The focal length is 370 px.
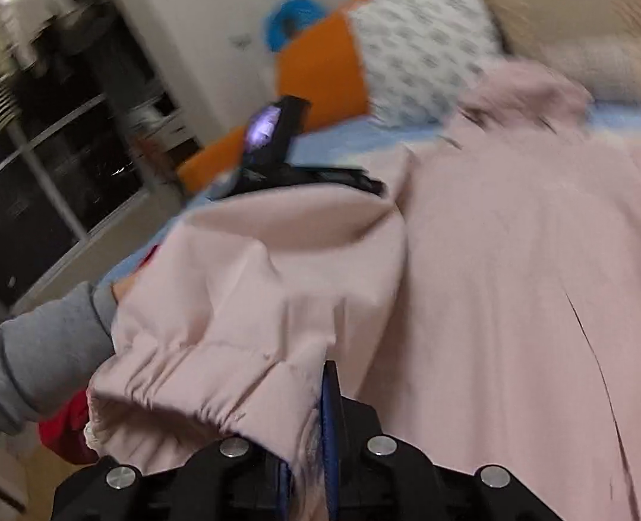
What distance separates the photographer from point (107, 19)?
1699 mm

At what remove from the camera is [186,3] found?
1.29 metres

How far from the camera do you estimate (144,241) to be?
2628 mm

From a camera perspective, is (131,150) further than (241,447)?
Yes

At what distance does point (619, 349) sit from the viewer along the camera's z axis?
19.2 cm

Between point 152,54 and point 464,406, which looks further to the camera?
point 152,54

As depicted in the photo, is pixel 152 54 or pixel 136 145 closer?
pixel 152 54

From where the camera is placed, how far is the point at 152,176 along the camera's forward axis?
100.50 inches

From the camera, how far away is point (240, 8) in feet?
4.86

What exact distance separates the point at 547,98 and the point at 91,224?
2.92m

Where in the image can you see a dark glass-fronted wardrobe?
(12, 154)

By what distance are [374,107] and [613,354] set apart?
0.90 m

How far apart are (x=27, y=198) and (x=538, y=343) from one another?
2982mm

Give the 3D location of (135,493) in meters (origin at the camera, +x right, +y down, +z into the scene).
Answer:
(-0.040, 0.050, 0.059)

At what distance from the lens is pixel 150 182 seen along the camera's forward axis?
2630mm

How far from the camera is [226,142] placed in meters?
1.26

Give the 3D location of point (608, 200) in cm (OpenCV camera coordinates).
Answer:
(31.2, -7.0, 29.9)

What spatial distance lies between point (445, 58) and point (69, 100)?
109.11 inches
